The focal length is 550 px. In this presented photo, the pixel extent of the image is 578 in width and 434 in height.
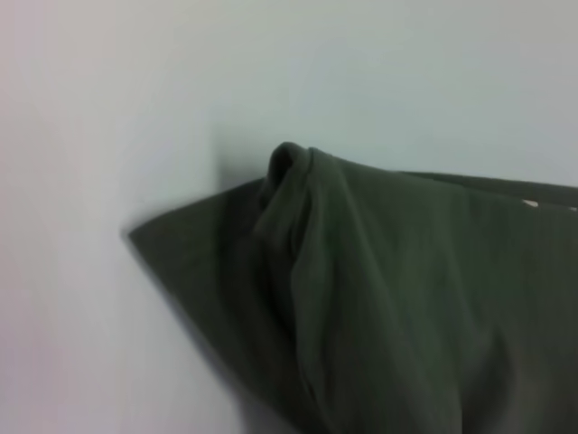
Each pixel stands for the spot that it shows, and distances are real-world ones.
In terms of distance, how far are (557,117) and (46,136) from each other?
1.025 feet

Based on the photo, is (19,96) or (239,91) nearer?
(19,96)

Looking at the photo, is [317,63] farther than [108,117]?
Yes

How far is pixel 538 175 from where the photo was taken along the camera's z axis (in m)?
0.333

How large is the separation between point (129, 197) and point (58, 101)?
0.043m

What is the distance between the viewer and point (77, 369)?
17.9cm

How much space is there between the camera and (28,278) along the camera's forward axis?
181 millimetres

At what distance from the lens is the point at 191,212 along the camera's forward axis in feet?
0.697

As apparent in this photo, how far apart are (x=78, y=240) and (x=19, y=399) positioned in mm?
54

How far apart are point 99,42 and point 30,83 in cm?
3.4

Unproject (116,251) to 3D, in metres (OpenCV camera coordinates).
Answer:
(-0.059, 0.011, 0.197)

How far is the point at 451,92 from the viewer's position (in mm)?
317

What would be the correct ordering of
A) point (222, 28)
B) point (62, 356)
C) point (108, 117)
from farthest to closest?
point (222, 28), point (108, 117), point (62, 356)

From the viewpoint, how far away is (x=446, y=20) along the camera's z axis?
337mm

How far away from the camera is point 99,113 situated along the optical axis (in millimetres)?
210

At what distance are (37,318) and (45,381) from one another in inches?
0.78

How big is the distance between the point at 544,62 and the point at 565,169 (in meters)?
0.080

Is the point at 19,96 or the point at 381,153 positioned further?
the point at 381,153

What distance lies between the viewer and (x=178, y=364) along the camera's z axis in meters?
0.195

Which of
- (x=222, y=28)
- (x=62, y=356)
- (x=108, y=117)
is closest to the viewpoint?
(x=62, y=356)

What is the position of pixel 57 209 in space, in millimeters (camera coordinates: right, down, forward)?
(-78, -4, 192)

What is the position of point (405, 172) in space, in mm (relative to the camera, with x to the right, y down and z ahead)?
(63, -25, 280)

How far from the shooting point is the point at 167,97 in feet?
0.742
